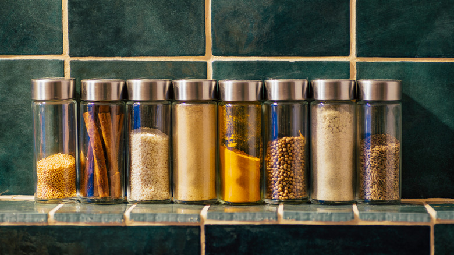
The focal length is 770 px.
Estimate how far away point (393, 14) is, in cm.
72.7
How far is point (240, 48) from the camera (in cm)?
73.8
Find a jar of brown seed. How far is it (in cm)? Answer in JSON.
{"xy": [286, 141], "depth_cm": 68.6}
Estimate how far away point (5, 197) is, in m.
0.751
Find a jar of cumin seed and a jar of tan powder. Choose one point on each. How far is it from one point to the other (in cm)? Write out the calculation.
Jar of cumin seed: at (378, 141), depth ≈ 68.5 cm
Jar of tan powder: at (194, 141), depth ≈ 68.8 cm
Offset in the image plane ≈ 16.5 cm
Depth offset = 68.8 - 68.5 = 0.3 cm
Distance = √(offset in the image plane² + depth offset²) = √(16.5² + 0.3²) = 16.5 cm
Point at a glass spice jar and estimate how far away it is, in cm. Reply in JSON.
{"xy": [55, 140], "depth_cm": 70.6}
